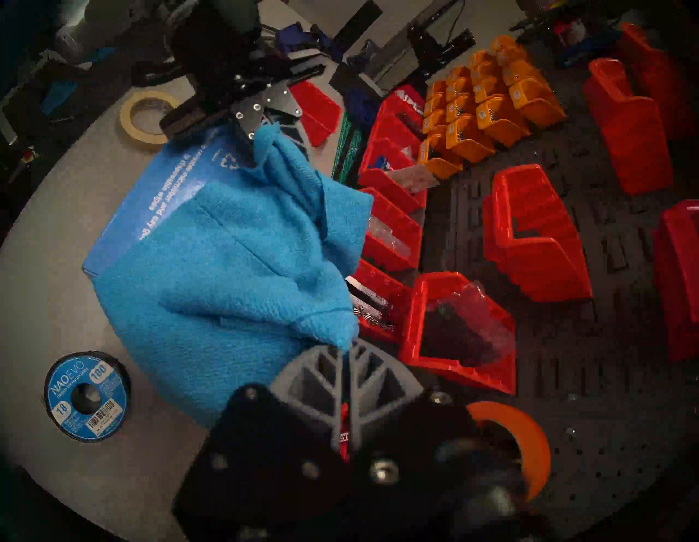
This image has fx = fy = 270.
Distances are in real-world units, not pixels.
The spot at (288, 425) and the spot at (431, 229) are 56.2 cm apart.
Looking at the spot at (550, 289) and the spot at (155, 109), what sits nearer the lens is the spot at (550, 289).
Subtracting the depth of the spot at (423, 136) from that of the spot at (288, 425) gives -58.1 cm.
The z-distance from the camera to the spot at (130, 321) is 11.6 cm.
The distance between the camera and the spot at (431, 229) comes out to 57.1 cm.
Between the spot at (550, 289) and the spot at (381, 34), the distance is 248.1 cm.
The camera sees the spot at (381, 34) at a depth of 187.6 cm.
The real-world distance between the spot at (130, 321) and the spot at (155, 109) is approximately 48.7 cm.
